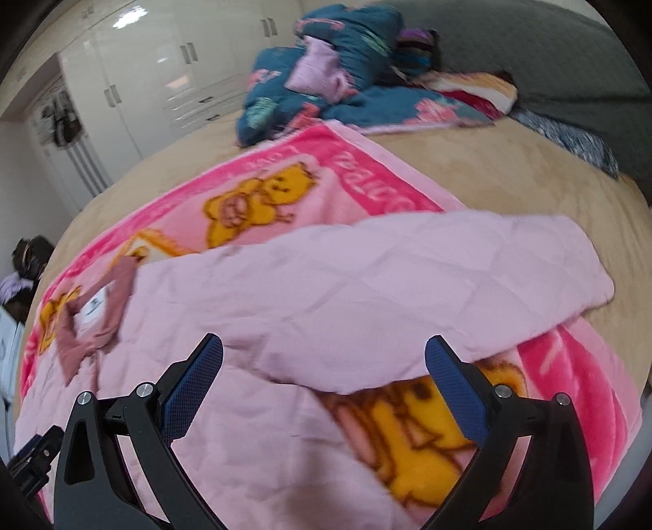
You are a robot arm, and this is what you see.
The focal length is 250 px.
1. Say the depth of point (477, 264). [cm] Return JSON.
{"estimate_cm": 18.9}
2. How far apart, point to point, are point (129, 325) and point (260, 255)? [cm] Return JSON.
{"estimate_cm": 20.1}
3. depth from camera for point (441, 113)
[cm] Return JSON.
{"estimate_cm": 51.4}
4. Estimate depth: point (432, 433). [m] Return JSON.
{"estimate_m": 0.138}
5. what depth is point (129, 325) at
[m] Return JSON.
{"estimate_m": 0.240}
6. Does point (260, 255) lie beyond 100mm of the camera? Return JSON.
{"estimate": true}
